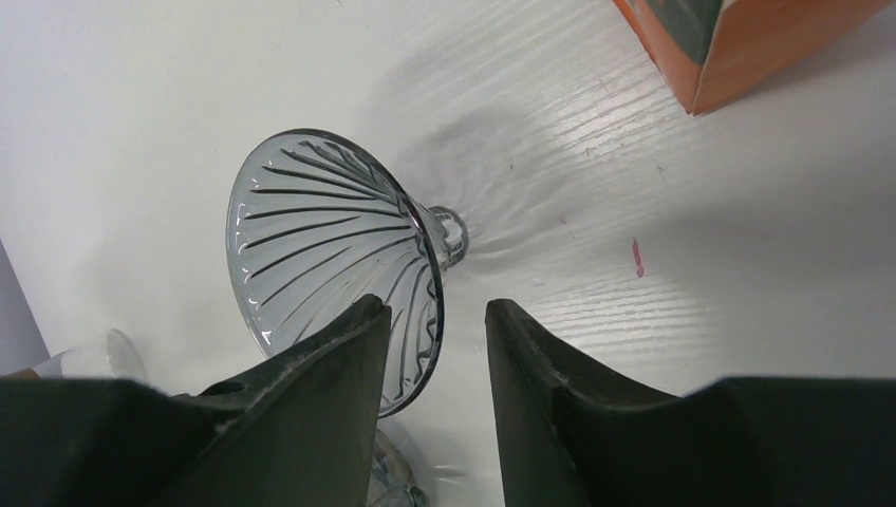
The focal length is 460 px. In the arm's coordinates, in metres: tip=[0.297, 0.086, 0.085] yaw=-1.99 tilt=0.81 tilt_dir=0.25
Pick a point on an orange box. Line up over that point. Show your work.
Orange box: at (720, 42)
Where the gripper would land: (528, 254)
Offset right in the picture ≈ 0.073 m
Offset up in the picture ≈ 0.070 m
Picture right, in the arm's axes = (cos(yaw), sin(yaw)) = (cos(-1.99), sin(-1.99)) = (-0.407, -0.913)
Picture up, in the arm's axes = (-sin(yaw), cos(yaw)) = (0.913, -0.407)
Move = offset right × picture right + offset up × picture up = 0.073 × (-0.407, -0.913) + 0.070 × (0.913, -0.407) = (0.034, -0.095) m
Goal = tip + move = (0.297, 0.086) + (0.034, -0.095) = (0.331, -0.009) m
Length of the move = √(0.034² + (-0.095)²) = 0.101 m
Lined up to begin with (within 0.02 m)? 0.101 ≥ 0.02, so no
